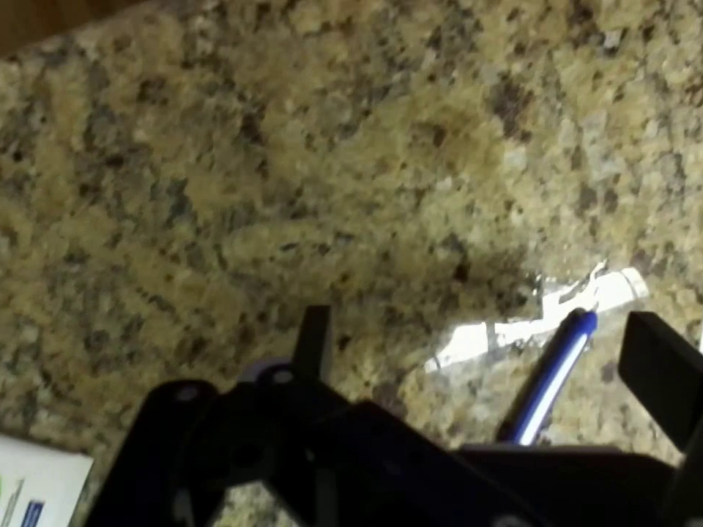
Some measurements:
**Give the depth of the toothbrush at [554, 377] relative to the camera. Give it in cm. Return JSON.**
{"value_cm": 21.7}

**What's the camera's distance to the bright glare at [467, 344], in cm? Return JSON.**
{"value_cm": 22.2}

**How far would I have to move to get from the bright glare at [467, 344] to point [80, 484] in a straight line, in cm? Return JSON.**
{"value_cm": 17.3}

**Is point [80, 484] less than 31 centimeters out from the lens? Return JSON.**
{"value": true}

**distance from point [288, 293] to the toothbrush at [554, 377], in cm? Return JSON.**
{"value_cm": 11.5}

